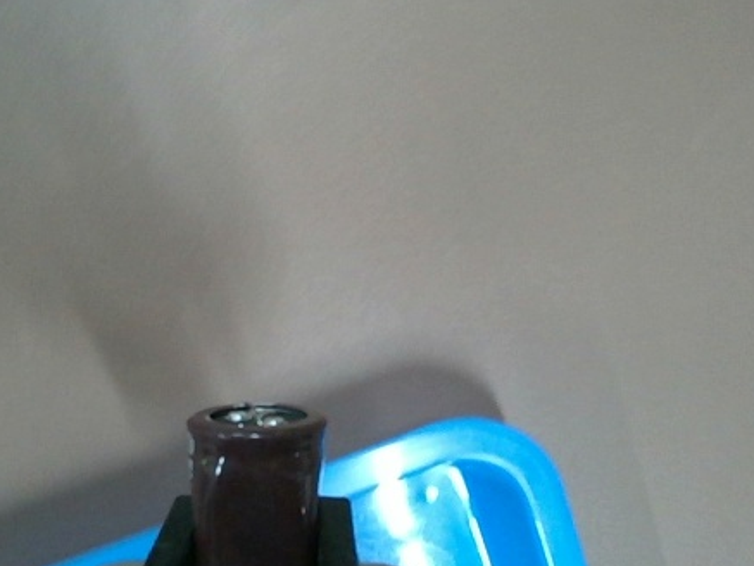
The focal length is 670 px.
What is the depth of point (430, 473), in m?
0.242
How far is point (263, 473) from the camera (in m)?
0.132
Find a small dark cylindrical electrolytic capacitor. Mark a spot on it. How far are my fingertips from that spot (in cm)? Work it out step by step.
Where the fingertips would meet: pixel (260, 560), depth ≈ 16.4 cm
Small dark cylindrical electrolytic capacitor: pixel (256, 454), depth ≈ 13.2 cm
Ahead = object depth - fingertip depth = 13.2 - 16.4 = -3.2 cm
Right of the fingertips ≈ 0.1 cm
Down from the fingertips ≈ -3.3 cm
Total distance = sqrt(ahead^2 + right^2 + down^2) = sqrt((-3.2)^2 + 0.1^2 + (-3.3)^2) = 4.6 cm
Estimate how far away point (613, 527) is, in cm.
25.8
